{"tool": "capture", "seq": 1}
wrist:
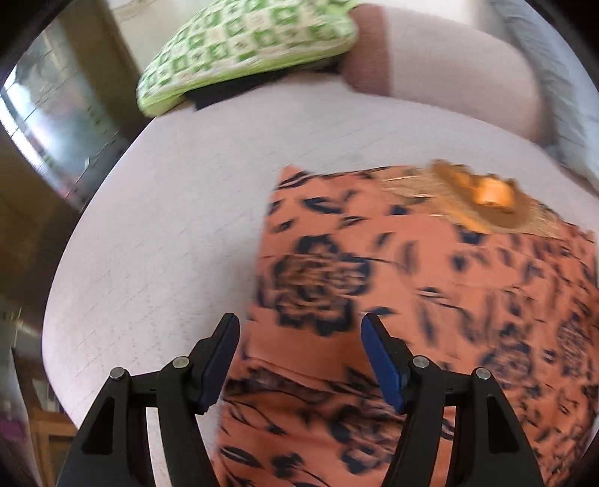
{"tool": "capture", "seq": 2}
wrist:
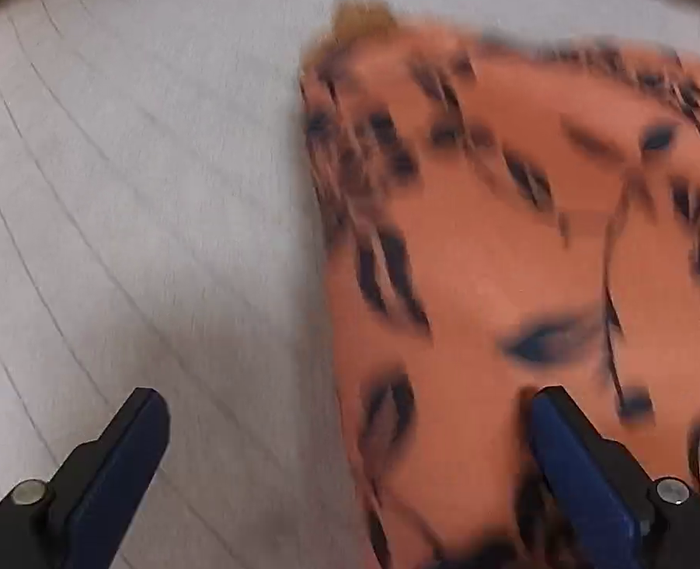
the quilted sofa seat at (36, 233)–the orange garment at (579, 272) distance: 0.23 m.
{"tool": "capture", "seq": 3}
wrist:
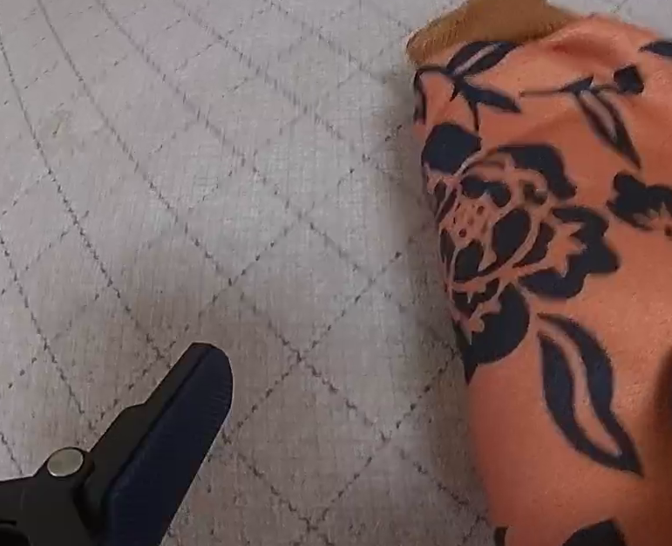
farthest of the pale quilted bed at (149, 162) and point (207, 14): Point (207, 14).
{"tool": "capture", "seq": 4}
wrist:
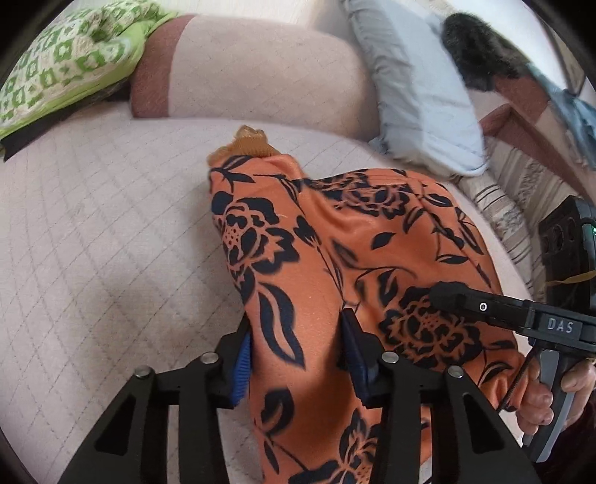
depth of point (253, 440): 0.11 m.
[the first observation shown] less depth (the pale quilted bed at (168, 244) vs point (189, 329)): Point (189, 329).
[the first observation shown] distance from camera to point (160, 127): 0.35 m.
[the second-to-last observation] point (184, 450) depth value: 0.10 m.
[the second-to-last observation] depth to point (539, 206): 0.12 m.
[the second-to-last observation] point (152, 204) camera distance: 0.19 m.
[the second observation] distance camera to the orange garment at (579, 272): 0.12 m.
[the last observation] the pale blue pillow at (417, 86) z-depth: 0.27 m.
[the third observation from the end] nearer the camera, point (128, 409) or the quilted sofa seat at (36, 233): Point (128, 409).
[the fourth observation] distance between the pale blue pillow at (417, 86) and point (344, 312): 0.40 m.
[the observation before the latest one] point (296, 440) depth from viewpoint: 0.14 m.
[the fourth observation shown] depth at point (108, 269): 0.14 m.
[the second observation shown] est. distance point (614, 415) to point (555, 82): 0.13 m.
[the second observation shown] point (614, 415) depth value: 0.10 m.
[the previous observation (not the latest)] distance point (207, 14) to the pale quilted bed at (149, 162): 0.10 m.
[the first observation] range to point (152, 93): 0.33 m.
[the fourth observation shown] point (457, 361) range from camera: 0.12 m.
